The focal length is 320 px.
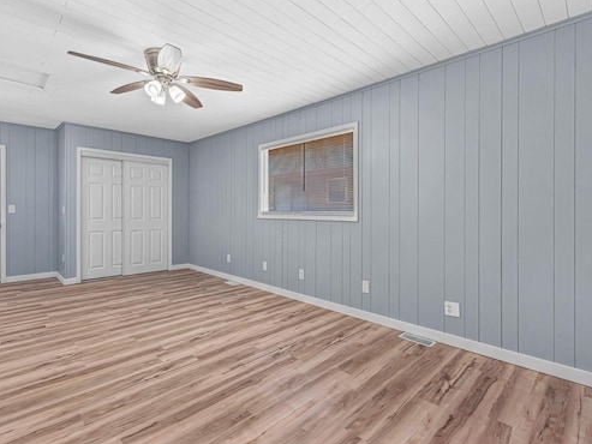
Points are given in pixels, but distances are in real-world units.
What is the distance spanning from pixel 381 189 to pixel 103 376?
2.90 meters

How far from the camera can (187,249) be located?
6.44 metres

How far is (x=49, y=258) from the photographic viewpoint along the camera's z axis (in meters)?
5.33

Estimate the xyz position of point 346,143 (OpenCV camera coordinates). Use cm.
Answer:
(58, -93, 380)

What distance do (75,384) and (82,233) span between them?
3.66 m

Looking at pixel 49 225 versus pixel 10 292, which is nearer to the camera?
pixel 10 292

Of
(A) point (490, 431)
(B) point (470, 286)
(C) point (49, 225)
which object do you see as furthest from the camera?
(C) point (49, 225)

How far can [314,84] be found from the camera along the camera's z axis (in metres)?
3.46

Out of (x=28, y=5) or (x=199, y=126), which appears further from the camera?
(x=199, y=126)

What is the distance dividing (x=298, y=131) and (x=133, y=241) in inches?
143

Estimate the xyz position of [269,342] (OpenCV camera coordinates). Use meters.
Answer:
(-0.24, 1.07, 2.92)

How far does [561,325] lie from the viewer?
2.42 m

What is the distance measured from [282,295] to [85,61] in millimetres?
3421

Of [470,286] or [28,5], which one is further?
[470,286]

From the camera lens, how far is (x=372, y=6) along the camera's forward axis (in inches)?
83.9

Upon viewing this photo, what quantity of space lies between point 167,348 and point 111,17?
2.57 meters

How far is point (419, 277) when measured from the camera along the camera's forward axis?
315 centimetres

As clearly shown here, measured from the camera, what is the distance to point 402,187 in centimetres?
324

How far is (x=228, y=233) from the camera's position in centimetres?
543

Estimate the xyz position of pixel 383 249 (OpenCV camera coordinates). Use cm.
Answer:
(90, 28, 341)

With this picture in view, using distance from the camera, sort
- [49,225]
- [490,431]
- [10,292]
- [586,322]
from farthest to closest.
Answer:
[49,225]
[10,292]
[586,322]
[490,431]

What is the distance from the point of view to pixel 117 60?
9.17ft

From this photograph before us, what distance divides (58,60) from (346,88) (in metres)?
2.78
